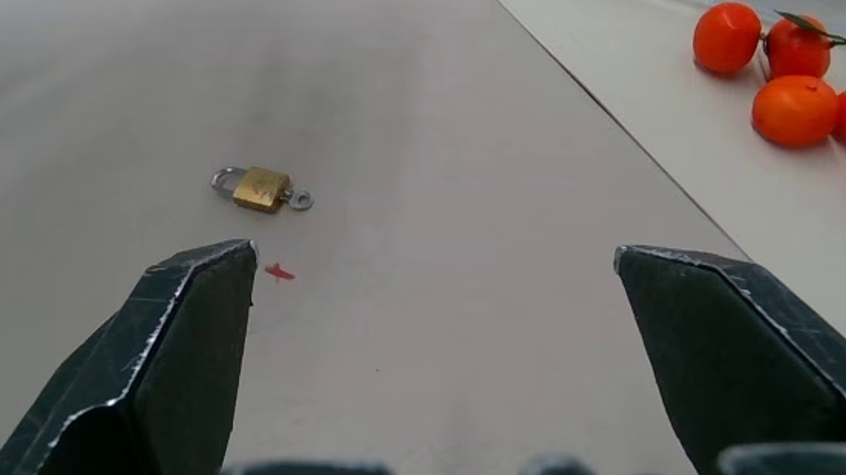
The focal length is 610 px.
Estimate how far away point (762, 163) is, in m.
0.347
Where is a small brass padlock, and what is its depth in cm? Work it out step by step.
Position in the image: (261, 190)
Edge pixels: (213, 177), (312, 202)
Apparent size = sqrt((312 - 213)^2 + (202 - 177)^2) = 102 px
True size: about 5.7 cm
Distance = focal length * true size / apparent size = 610 * 5.7 / 102 = 34.1 cm
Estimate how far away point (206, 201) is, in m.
0.317
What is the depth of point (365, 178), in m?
0.330
